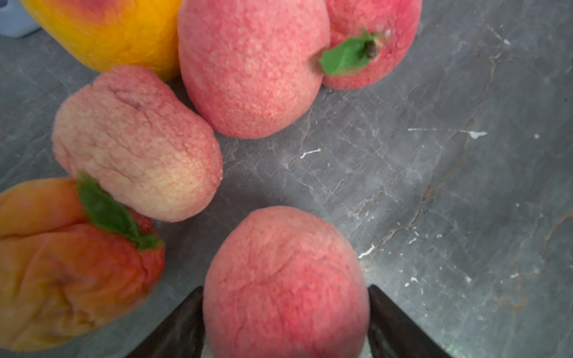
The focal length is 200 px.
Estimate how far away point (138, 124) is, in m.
0.074
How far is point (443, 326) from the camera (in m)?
0.139
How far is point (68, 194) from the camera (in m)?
0.075
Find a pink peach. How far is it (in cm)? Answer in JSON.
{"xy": [285, 279], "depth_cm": 6.5}
